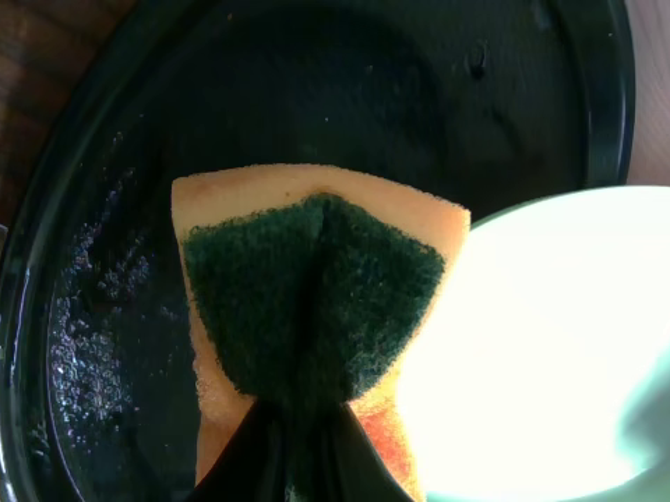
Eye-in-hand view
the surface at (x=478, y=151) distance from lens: 233 mm
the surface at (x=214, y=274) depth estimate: 77 mm
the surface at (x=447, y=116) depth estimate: 210 mm
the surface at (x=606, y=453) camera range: 208 mm
